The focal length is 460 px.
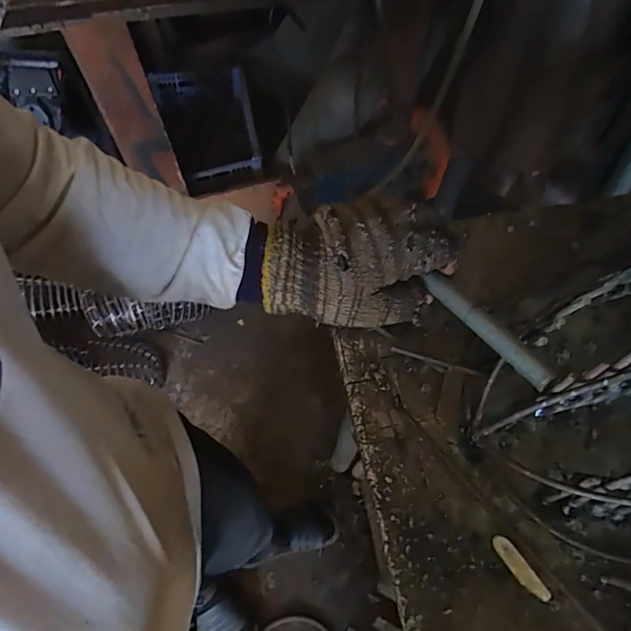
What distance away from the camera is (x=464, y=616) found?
0.32 m

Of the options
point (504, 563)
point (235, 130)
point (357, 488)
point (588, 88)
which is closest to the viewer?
point (504, 563)

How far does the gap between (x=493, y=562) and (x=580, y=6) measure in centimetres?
112.2

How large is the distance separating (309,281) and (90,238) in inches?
6.43

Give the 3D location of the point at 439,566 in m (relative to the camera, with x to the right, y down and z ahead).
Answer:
(0.088, 0.178, 0.327)

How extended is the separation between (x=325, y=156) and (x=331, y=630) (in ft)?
3.88

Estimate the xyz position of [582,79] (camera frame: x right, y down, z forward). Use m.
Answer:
(0.579, -0.513, 1.003)

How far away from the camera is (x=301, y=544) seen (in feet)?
3.65

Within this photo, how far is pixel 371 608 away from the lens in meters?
1.06

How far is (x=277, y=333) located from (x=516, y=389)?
107.9 centimetres

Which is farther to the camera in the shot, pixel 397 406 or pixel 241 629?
pixel 241 629

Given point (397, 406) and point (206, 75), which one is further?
point (206, 75)

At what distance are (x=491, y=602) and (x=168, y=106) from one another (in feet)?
5.73

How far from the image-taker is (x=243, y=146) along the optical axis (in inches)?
61.19

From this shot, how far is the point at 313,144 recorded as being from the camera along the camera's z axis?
1.28m

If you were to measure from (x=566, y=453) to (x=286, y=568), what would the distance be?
961 millimetres

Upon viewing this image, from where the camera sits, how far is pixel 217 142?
1631 millimetres

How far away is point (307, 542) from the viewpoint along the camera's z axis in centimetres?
111.7

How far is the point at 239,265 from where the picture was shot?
359 millimetres

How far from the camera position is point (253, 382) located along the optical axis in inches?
53.62

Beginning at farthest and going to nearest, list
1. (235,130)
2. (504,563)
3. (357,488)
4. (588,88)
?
(235,130), (357,488), (588,88), (504,563)

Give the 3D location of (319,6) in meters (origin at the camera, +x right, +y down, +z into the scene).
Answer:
(0.010, -0.686, 1.024)

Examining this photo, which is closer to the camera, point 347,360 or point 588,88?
point 347,360
